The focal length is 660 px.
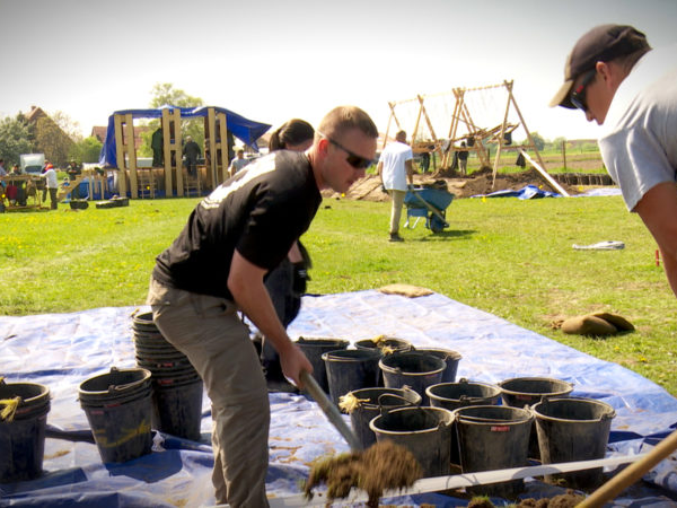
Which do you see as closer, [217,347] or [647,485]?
[217,347]

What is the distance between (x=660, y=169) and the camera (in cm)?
208

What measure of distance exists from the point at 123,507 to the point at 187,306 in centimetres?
123

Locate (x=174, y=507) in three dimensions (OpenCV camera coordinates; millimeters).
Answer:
(-859, 1325, 3466)

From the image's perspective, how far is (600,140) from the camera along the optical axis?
218cm

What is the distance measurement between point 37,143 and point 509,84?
177 ft

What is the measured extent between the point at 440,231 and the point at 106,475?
11.4 meters

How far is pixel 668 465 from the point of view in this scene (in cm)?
364

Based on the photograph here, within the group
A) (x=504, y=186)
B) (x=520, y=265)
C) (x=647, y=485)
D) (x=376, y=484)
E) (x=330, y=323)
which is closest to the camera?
(x=376, y=484)

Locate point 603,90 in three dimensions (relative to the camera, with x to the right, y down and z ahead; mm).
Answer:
(964, -594, 2405)

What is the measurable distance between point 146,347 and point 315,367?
4.77ft

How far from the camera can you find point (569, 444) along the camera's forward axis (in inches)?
144

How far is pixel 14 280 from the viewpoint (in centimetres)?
1024

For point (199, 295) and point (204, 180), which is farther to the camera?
point (204, 180)

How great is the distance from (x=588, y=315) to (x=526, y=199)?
17063 mm

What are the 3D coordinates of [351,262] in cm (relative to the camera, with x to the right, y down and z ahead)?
(22, 14, 1094)

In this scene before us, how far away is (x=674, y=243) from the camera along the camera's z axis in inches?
84.3

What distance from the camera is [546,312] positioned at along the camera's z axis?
294 inches

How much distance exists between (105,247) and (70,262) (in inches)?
66.4

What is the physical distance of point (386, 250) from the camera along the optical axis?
12.3 meters

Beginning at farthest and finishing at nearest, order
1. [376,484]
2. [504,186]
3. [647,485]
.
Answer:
1. [504,186]
2. [647,485]
3. [376,484]

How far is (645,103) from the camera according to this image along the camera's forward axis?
6.84 ft

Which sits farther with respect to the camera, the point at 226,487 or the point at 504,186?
the point at 504,186
